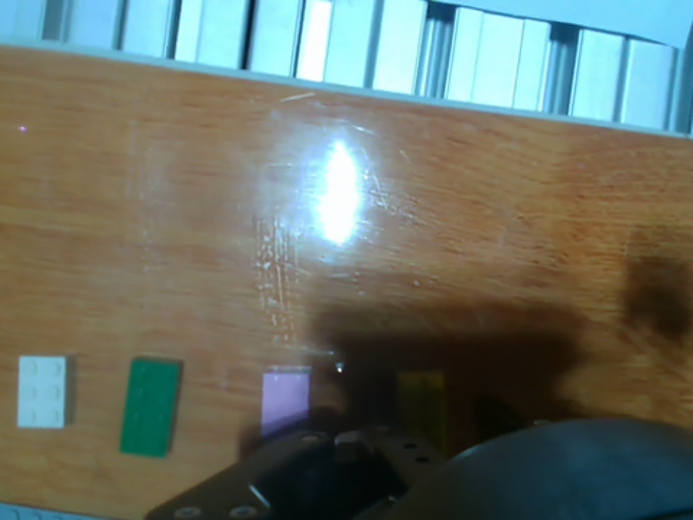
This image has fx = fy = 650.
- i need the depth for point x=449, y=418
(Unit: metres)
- 0.234 metres
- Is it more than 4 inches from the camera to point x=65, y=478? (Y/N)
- Y
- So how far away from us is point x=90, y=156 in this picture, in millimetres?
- 233 millimetres
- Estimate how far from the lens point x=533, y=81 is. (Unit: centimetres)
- 24.0 centimetres
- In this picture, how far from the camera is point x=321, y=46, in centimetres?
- 23.8 centimetres
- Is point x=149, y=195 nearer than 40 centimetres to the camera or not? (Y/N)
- Y
